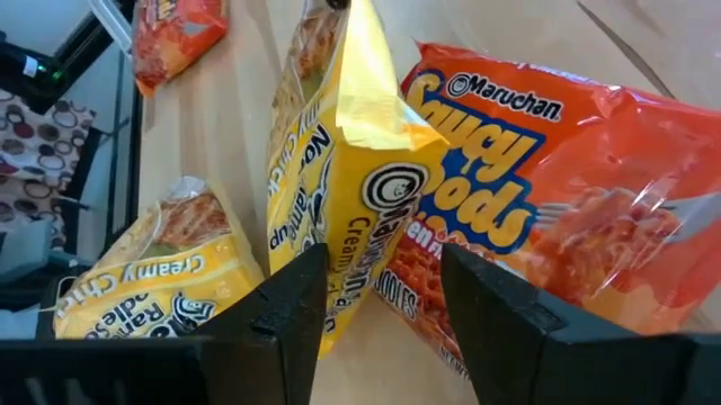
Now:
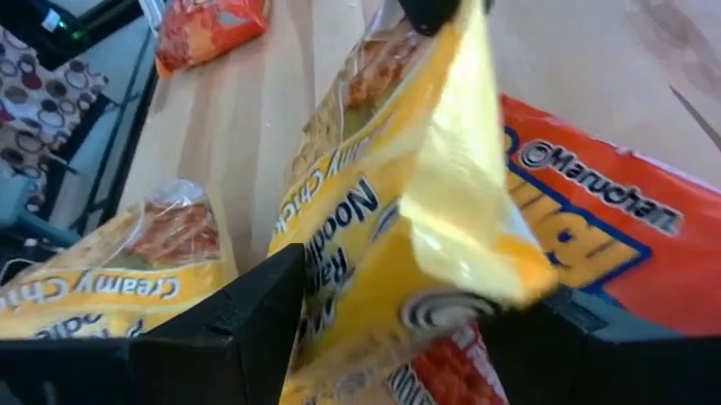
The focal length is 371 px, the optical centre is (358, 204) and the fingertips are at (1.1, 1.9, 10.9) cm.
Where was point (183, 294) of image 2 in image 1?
[208, 265]
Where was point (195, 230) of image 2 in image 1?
[205, 214]
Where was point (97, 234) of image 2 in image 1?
[127, 235]
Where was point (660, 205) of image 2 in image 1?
[549, 101]
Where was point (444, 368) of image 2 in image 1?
[414, 264]
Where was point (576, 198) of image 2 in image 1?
[492, 112]
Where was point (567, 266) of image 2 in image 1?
[489, 164]
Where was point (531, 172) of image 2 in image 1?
[456, 100]
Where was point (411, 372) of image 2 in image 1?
[392, 275]
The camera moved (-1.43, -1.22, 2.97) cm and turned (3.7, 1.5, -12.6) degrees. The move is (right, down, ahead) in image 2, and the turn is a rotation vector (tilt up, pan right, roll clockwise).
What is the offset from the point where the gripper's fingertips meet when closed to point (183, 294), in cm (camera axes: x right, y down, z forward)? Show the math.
Match in image 1: (208, 265)
Lens distortion: small
Corrected for the turn = (208, 265) rotated by (-3.7, -1.5, 12.6) degrees = (182, 254)
Shift in y = 254 - 294 = -40 px
Pixels from centre = 254 - 204 = 50 px
Depth = (focal length · move down - pixels from centre · move ahead) / shift = (371 · (-1.22) - 50 · 2.97) / (-40) = (-452.62 - 148.5) / (-40) = -601.12 / (-40) = 15.0 cm
Right of the camera = (x - centre x) · depth / focal length = (183 - 358) · 15.0 / 371 = -7.1 cm
Down from the camera = (y - centre y) · depth / focal length = (294 - 204) · 15.0 / 371 = 3.6 cm
From the fingertips = (right, down, depth) - fingertips = (-7.1, 3.6, 15.0) - (1.1, 1.9, 10.9) = (-8.2, 1.7, 4.1) cm
Between the fingers? no
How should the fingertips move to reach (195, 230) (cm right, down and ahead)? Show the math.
Match in image 1: (205, 214)
Lens distortion: small
Corrected for the turn = (205, 214) rotated by (-3.7, -1.5, 12.6) degrees = (192, 203)
Shift in y = 203 - 230 = -27 px
Pixels from centre = 203 - 204 = -1 px
Depth = (focal length · move down - pixels from centre · move ahead) / shift = (371 · (-1.22) - (-1) · 2.97) / (-27) = (-452.62 - (-2.97)) / (-27) = -449.65 / (-27) = 16.7 cm
Right of the camera = (x - centre x) · depth / focal length = (195 - 358) · 16.7 / 371 = -7.3 cm
Down from the camera = (y - centre y) · depth / focal length = (230 - 204) · 16.7 / 371 = 1.2 cm
From the fingertips = (right, down, depth) - fingertips = (-7.3, 1.2, 16.7) - (1.1, 1.9, 10.9) = (-8.4, -0.7, 5.8) cm
Between the fingers? no
